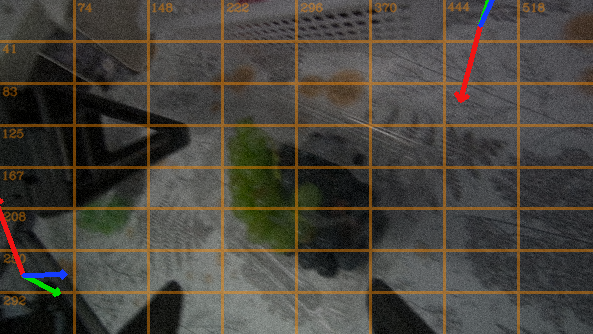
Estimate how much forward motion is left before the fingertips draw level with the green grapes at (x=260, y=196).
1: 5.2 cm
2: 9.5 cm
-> 2
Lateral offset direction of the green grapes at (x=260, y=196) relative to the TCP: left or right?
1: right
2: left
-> 2
